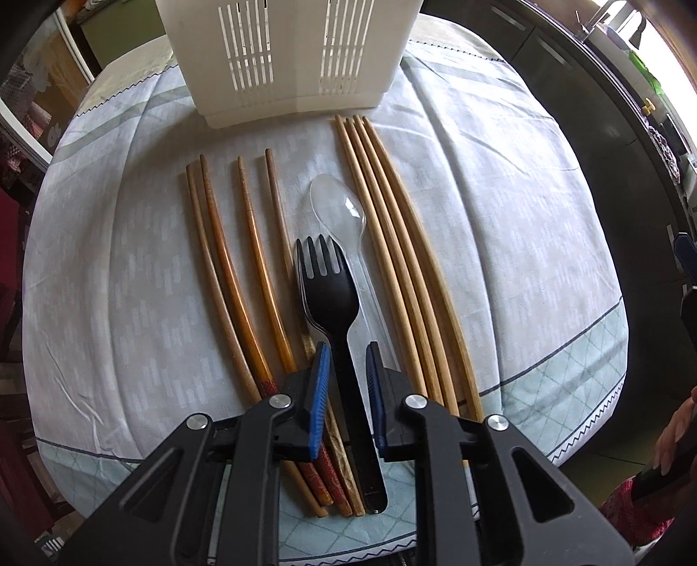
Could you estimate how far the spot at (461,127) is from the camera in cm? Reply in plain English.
The spot at (461,127) sits 18.0 centimetres from the camera.
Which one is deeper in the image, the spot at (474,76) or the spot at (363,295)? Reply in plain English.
In this photo, of the spot at (363,295) and the spot at (474,76), the more distant one is the spot at (474,76).
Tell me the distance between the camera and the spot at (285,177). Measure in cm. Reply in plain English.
The distance between the camera and the spot at (285,177) comes out to 15.1 centimetres.
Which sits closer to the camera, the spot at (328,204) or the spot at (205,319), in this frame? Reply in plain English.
Out of the spot at (328,204) and the spot at (205,319), closest to the camera is the spot at (205,319).
